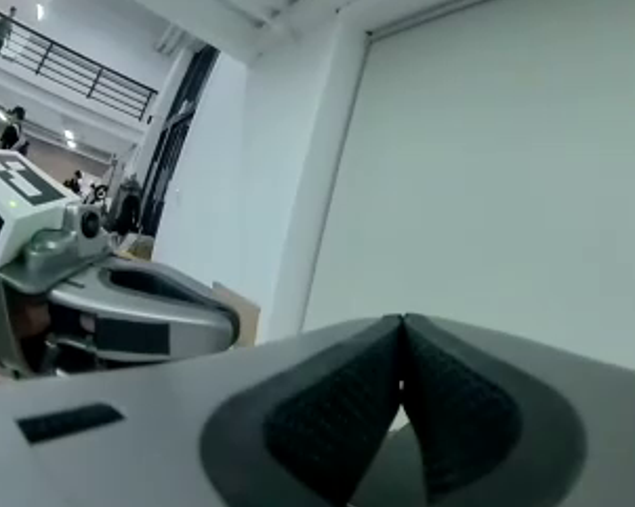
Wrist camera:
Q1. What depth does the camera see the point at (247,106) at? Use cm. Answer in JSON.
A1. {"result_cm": 226.9}

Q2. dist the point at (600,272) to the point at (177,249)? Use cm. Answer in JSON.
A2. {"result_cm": 283.9}

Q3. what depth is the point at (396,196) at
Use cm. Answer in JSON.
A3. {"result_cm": 132.3}

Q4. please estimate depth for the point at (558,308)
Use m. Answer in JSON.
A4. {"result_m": 0.805}

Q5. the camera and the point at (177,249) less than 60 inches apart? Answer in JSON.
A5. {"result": false}

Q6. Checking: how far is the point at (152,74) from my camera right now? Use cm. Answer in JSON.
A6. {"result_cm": 694.8}

